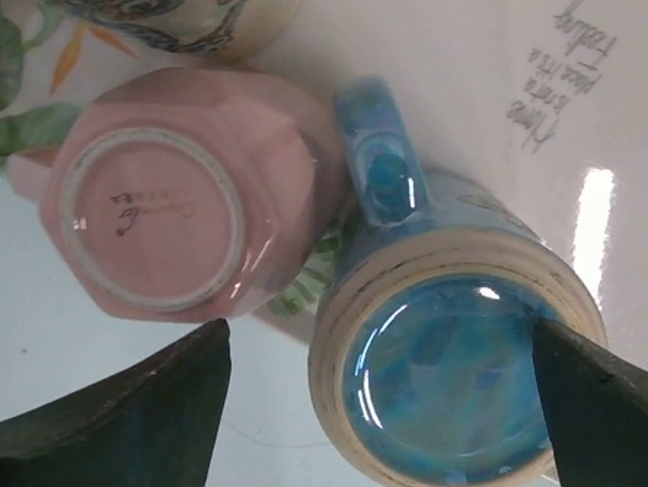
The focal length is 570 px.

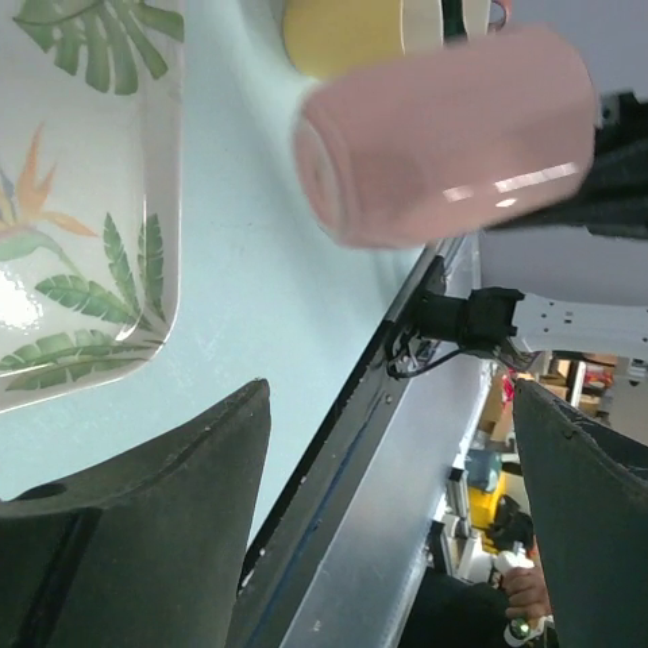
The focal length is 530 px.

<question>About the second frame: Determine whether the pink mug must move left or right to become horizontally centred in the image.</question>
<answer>Left.</answer>
